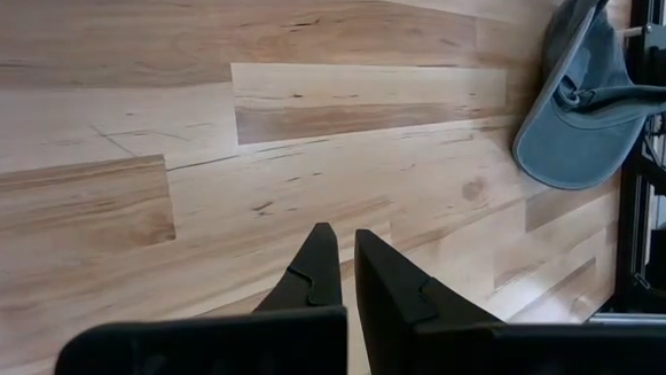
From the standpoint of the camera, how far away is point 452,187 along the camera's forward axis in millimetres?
343

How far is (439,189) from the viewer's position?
13.04 inches

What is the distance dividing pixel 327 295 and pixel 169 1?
0.584 feet

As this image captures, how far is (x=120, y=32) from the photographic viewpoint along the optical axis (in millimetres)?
170

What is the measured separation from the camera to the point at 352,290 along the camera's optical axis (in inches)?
3.70

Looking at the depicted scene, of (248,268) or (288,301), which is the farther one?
(248,268)

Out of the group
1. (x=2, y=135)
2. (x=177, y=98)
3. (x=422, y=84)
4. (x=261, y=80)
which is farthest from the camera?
(x=422, y=84)

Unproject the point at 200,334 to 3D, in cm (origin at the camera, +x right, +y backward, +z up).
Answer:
(-1.2, -3.5, -1.4)

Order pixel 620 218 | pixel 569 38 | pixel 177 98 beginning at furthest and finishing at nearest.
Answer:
pixel 620 218 > pixel 569 38 > pixel 177 98

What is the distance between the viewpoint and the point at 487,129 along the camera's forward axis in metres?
0.366

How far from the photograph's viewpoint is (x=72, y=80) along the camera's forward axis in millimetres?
161

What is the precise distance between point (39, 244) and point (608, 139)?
1.656ft

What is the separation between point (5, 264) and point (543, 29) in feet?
1.635

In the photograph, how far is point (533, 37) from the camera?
1.306 feet

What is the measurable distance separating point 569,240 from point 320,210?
17.79 inches

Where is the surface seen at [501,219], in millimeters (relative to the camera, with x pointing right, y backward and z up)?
(184, -406, -35)

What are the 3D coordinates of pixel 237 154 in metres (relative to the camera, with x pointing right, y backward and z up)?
(-0.055, -0.214, 0.019)

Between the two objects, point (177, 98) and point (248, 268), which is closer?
point (177, 98)

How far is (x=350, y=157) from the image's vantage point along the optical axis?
0.872 ft

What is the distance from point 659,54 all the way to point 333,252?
2.215 feet

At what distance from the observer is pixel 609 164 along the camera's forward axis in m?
0.400

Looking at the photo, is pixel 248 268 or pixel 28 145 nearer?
pixel 28 145

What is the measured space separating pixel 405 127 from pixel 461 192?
0.329ft
